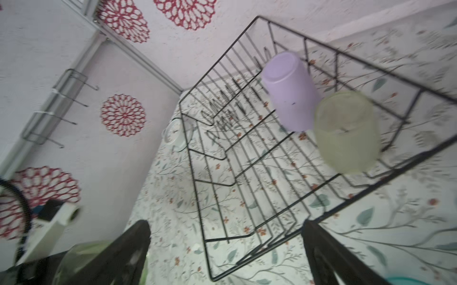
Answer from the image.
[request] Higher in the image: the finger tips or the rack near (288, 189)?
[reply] the rack near (288, 189)
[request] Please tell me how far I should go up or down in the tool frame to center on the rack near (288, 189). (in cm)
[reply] 14 cm down
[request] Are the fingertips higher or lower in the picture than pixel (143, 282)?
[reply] higher
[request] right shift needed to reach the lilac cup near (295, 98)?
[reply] yes
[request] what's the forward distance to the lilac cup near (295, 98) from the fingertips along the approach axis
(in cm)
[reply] around 20 cm
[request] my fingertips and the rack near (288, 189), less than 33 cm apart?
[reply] yes
